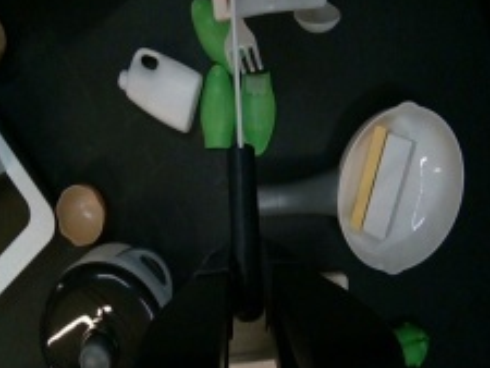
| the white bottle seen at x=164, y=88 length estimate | 6.5 centimetres. |
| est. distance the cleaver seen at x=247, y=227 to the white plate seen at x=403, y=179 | 24.0 centimetres. |
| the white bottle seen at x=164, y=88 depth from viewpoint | 28.9 centimetres. |
